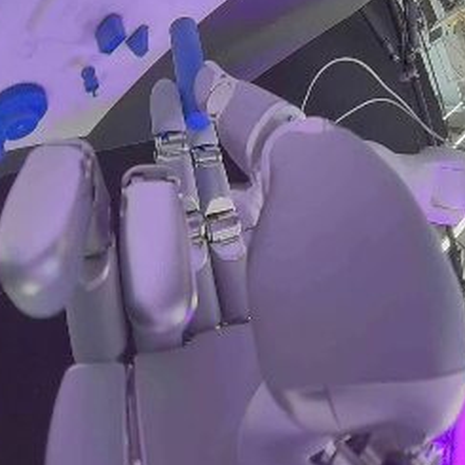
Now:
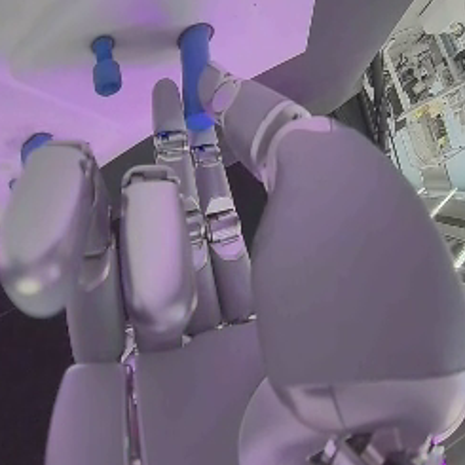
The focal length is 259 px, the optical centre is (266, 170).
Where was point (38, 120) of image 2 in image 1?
out of view
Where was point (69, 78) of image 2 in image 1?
out of view
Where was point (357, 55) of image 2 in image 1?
out of view
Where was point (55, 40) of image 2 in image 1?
out of view
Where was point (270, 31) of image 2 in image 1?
out of view
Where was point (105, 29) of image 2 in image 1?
out of view
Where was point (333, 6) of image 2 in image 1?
out of view
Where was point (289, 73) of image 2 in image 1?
out of view
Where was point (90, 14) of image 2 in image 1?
out of view
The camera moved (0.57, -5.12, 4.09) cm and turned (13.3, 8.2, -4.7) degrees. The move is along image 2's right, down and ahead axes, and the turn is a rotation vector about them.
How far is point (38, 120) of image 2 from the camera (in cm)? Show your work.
Match in image 1: out of view, so can't triangulate
Depth ≈ 11.8 cm
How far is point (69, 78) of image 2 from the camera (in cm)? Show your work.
Match in image 1: out of view, so can't triangulate
Depth ≈ 10.9 cm
